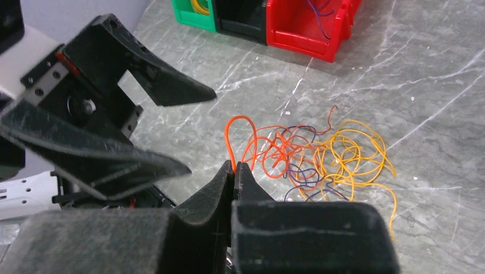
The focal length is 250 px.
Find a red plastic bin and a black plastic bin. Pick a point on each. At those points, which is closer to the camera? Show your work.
Red plastic bin: at (302, 41), depth: about 38.2 cm
Black plastic bin: at (239, 14), depth: about 49.4 cm
Compare the depths: 38.2 < 49.4
Answer: red plastic bin
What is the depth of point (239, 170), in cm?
12.2
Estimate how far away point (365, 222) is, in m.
0.032
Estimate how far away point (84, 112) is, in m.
0.214
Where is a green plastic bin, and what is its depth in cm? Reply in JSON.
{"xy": [187, 17], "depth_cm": 51.8}
